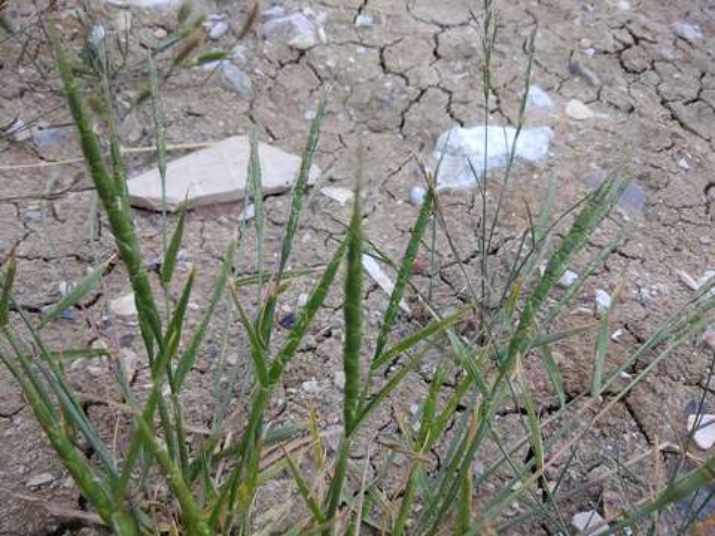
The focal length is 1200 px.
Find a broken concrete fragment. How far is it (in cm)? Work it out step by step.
Location: (216, 176)
Edges: (130, 191), (316, 167)
Apparent size = sqrt((316 - 130)^2 + (191 - 167)^2) = 188 px
Real size: about 9.7 cm
Distance from the camera = focal length * real size / apparent size = 1200 * 9.7 / 188 = 61.9 cm
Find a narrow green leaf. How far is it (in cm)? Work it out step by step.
Location: (204, 320)
Edges: (176, 389), (234, 244)
Apparent size = sqrt((234 - 176)^2 + (389 - 244)^2) = 156 px
Real size: about 5.2 cm
Distance from the camera = focal length * real size / apparent size = 1200 * 5.2 / 156 = 40.0 cm
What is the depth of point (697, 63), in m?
0.729
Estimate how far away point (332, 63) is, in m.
0.704
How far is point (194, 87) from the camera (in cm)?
67.5
